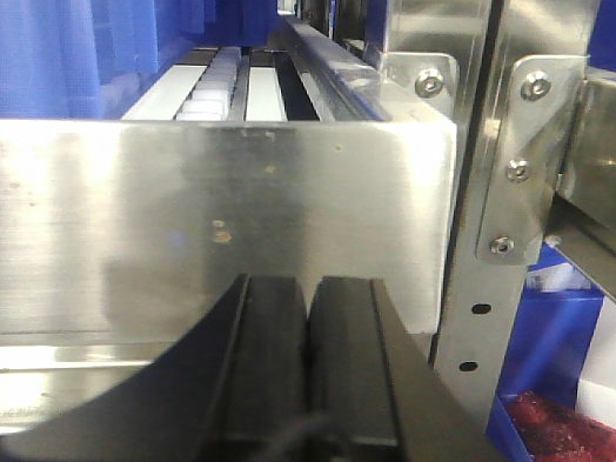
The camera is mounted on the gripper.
Q: hey which is further back, point (189, 183) or point (510, 278)
A: point (510, 278)
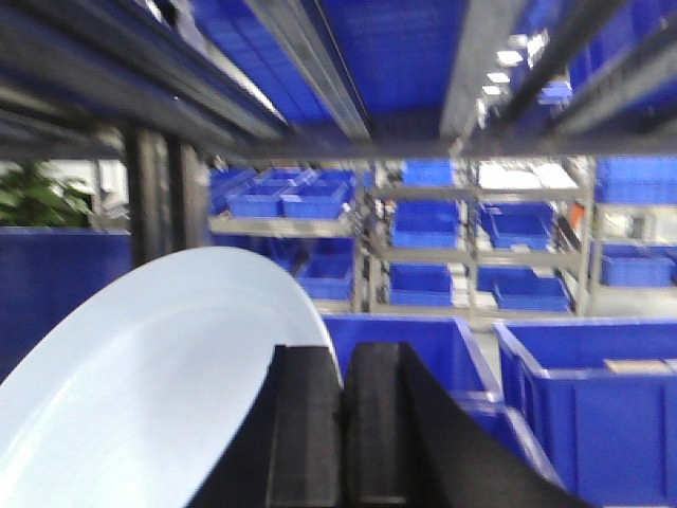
Q: hey which is further back, point (538, 356) or point (162, 234)
A: point (538, 356)
